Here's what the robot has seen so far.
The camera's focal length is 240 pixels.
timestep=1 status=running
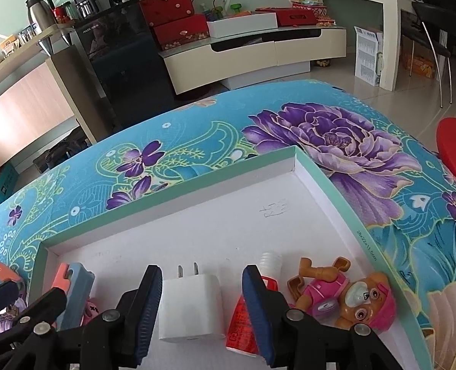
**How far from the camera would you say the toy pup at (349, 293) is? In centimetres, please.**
11.7

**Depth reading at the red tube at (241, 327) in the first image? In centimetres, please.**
12.4

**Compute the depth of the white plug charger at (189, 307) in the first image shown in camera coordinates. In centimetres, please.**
13.1

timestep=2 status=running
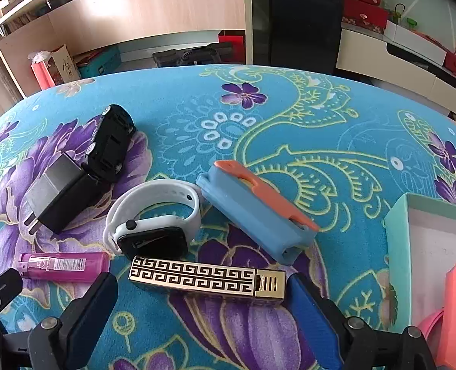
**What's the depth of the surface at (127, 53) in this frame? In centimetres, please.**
134.0

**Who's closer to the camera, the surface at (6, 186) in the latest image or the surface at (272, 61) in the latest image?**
surface at (6, 186) in the latest image

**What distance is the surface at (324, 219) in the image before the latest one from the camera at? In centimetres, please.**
19.1

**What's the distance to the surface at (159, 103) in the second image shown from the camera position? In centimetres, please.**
22.3

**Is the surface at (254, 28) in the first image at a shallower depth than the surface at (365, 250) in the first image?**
no

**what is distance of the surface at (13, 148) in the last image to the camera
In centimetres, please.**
20.9

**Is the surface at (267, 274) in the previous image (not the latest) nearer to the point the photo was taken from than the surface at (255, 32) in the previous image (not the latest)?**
yes

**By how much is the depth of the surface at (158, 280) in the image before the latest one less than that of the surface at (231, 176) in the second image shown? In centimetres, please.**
2.1

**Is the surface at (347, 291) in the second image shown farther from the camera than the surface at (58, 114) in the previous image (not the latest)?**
no

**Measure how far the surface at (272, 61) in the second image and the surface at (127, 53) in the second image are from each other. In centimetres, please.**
100.3

